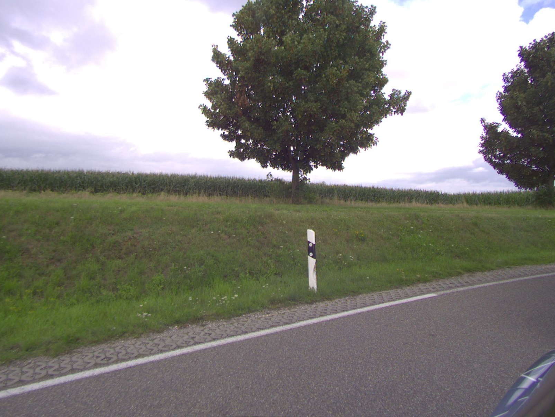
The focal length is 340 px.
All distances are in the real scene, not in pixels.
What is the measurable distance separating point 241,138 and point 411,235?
36.5 ft

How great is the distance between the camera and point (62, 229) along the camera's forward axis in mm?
6344

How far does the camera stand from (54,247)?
233 inches

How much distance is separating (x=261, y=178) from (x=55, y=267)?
2426 cm

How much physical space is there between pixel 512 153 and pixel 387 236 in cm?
1931

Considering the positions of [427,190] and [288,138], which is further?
[427,190]

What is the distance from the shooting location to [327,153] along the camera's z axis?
16.1m

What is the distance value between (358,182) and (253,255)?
1130 inches

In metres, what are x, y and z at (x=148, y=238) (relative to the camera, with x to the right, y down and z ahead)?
(-2.69, 0.60, 7.02)

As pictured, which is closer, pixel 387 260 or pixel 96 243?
pixel 96 243

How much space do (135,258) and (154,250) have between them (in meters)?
0.48

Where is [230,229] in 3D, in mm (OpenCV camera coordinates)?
(-1140, 479, 8273)

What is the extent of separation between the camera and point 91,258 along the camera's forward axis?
6.07 metres

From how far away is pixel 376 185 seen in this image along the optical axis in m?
37.2

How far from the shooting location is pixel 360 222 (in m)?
10.4

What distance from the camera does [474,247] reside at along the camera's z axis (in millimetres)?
10819

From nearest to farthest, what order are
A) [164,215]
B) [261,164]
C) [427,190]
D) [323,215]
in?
[164,215], [323,215], [261,164], [427,190]

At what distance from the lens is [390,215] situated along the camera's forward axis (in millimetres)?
11179

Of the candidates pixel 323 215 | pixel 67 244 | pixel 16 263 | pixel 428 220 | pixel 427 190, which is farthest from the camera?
pixel 427 190

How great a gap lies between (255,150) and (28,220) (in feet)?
38.7

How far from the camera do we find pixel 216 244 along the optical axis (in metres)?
7.67

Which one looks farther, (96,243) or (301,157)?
(301,157)

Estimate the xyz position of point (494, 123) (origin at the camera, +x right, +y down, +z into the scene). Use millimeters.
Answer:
(15779, -5967, 26165)
